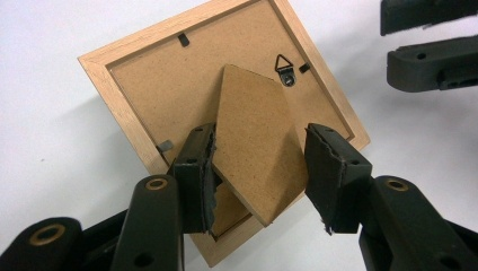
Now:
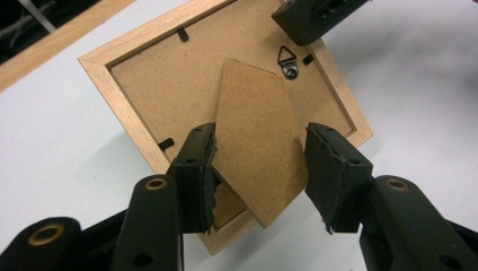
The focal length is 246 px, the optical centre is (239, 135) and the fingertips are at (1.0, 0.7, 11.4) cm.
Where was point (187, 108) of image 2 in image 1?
[186, 111]
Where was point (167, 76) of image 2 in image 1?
[167, 78]
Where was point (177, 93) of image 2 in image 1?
[176, 95]
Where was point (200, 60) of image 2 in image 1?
[200, 65]
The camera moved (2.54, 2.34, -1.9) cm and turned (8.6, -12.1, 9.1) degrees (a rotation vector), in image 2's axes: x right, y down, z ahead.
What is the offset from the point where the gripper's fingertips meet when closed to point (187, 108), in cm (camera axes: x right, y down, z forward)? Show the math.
In image 1: (186, 111)
Lens distortion: small
Corrected for the turn = (186, 111) rotated by (-8.6, 12.1, -9.1) degrees = (239, 153)
Disparity in x = 239 − 187 = 52 px
Pixels from centre = 239 − 239 = 0 px
Depth = (focal length × move right − pixels from centre × move ahead) ÷ disparity = (246 × 2.54 − 0 × (-1.9)) ÷ 52 = (624.84 − 0) ÷ 52 = 624.84 ÷ 52 = 12.0 cm
Right of the camera = (x − centre x) × depth ÷ focal length = (187 − 239) × 12.0 ÷ 246 = -2.5 cm
Down from the camera = (y − centre y) × depth ÷ focal length = (108 − 135) × 12.0 ÷ 246 = -1.3 cm
From the fingertips = (right, down, depth) − fingertips = (-2.5, -1.3, 12.0) − (1.0, 0.7, 11.4) = (-3.5, -2.0, 0.6) cm
Between the fingers? maybe
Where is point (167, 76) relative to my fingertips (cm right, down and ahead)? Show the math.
In image 1: (167, 78)
Lens distortion: small
Corrected for the turn = (167, 78) rotated by (-8.6, 12.1, -9.1) degrees = (217, 125)
Disparity in x = 217 − 167 = 50 px
Pixels from centre = 217 − 239 = -22 px
Depth = (focal length × move right − pixels from centre × move ahead) ÷ disparity = (246 × 2.54 − (-22) × (-1.9)) ÷ 50 = (624.84 − 41.8) ÷ 50 = 583.04 ÷ 50 = 11.7 cm
Right of the camera = (x − centre x) × depth ÷ focal length = (167 − 239) × 11.7 ÷ 246 = -3.4 cm
Down from the camera = (y − centre y) × depth ÷ focal length = (76 − 135) × 11.7 ÷ 246 = -2.8 cm
From the fingertips = (right, down, depth) − fingertips = (-3.4, -2.8, 11.7) − (1.0, 0.7, 11.4) = (-4.4, -3.5, 0.3) cm
Between the fingers? no
